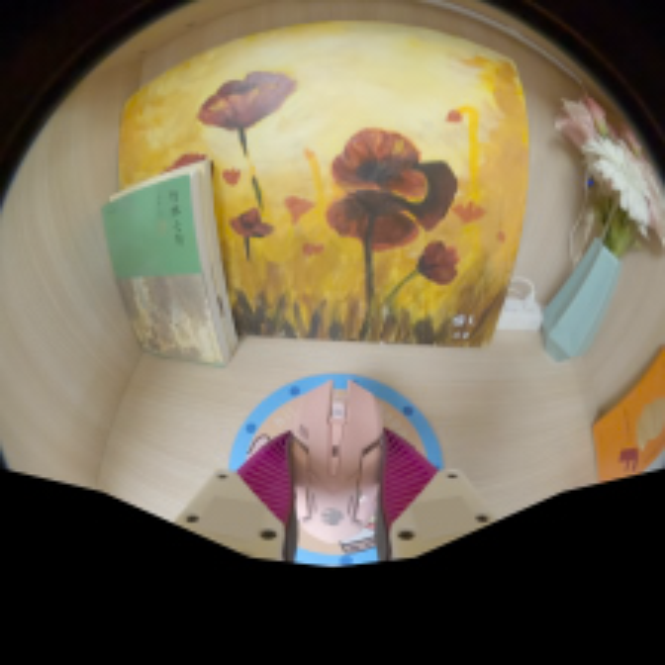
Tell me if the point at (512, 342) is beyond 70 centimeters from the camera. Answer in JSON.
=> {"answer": false}
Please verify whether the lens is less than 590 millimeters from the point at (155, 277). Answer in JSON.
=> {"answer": true}
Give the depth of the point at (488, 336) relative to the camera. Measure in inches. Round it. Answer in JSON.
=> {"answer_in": 12}
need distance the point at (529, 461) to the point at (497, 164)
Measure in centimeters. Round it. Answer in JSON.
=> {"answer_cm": 32}
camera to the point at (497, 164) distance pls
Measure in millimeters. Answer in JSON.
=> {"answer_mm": 172}
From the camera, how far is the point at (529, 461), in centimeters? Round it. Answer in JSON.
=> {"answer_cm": 20}
